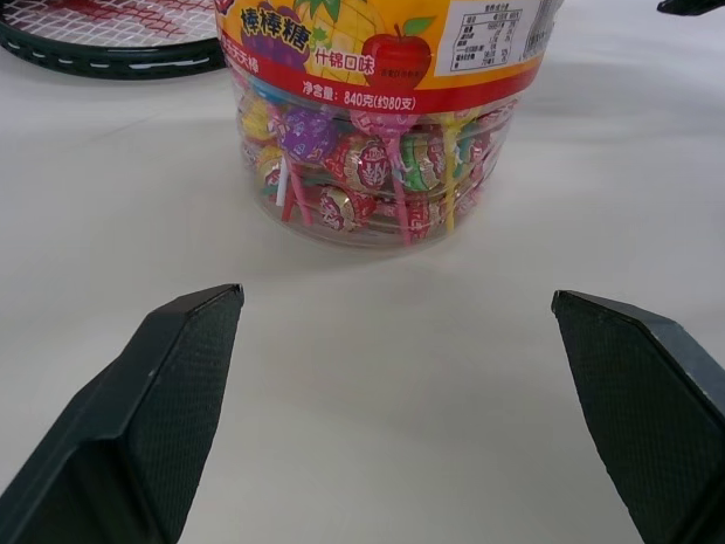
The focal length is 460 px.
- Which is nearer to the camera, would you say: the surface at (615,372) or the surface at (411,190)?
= surface at (615,372)
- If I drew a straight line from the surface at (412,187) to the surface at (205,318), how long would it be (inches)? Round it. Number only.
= 5
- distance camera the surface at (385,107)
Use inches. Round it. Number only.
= 6
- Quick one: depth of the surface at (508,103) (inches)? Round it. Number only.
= 7
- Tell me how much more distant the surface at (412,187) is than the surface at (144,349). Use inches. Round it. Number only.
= 5
